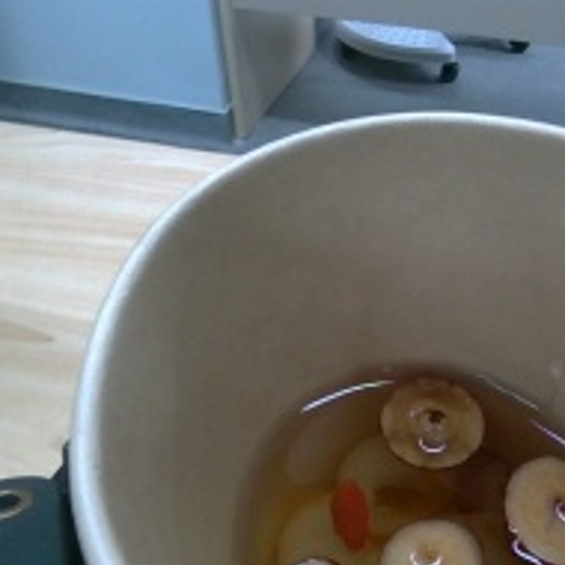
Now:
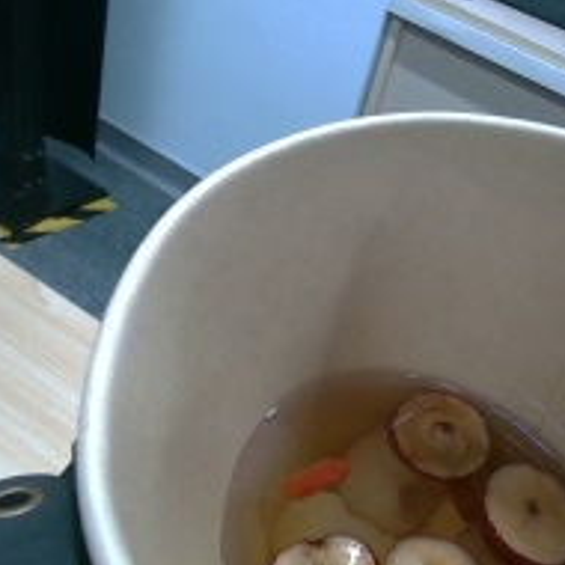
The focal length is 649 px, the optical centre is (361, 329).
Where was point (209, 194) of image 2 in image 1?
moved
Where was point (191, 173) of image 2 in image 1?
[73, 93]
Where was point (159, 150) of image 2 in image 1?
[31, 83]
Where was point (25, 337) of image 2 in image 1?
out of view
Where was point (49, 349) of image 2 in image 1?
out of view
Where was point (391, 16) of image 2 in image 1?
out of view
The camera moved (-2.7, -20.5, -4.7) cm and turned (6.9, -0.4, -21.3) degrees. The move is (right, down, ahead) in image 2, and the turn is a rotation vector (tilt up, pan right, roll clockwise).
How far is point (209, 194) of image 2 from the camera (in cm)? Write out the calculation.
Same point in image 1: it moved, so can't triangulate
Estimated depth ≈ 8.8 cm
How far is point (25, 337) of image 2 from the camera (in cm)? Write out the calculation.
Same point in image 1: out of view, so can't triangulate
Estimated depth ≈ 51.4 cm
